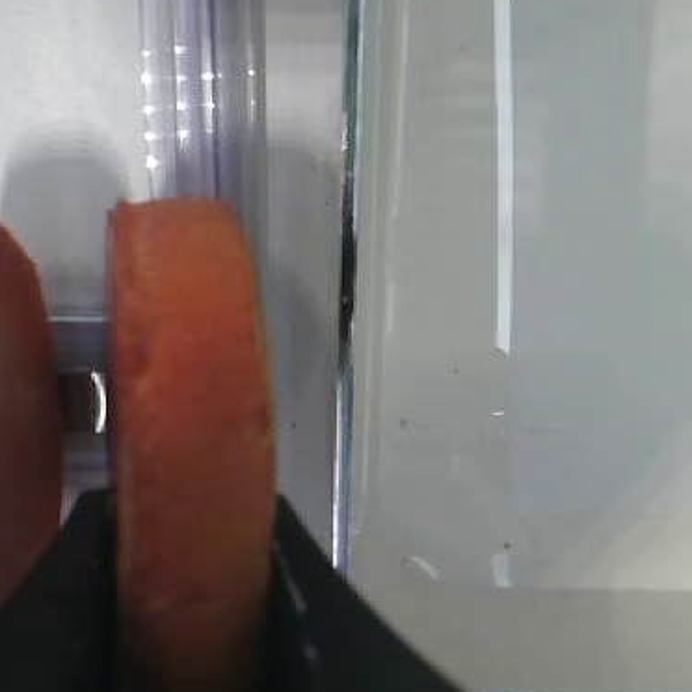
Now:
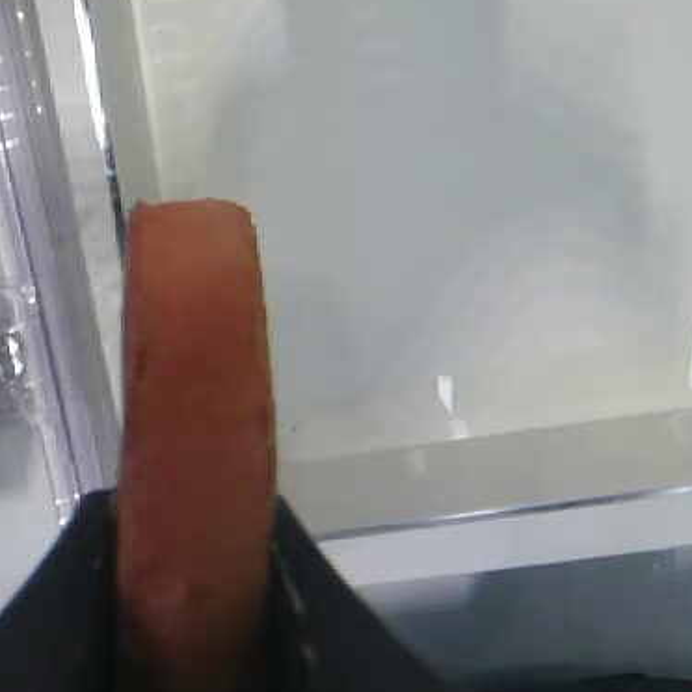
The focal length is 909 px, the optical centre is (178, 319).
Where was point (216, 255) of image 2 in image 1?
moved
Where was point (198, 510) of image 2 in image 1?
moved
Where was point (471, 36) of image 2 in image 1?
out of view
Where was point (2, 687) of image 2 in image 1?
on the gripper
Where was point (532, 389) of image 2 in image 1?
out of view
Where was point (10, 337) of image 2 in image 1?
hidden
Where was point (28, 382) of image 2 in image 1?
hidden
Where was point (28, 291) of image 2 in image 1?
hidden
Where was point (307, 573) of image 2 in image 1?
on the gripper
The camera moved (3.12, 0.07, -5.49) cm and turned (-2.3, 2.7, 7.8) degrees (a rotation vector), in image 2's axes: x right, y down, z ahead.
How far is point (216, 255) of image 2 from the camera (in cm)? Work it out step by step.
Match in image 1: it moved, so can't triangulate
Estimated depth ≈ 9.9 cm
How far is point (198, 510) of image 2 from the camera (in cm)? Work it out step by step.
Match in image 1: it moved, so can't triangulate
Estimated depth ≈ 8.7 cm
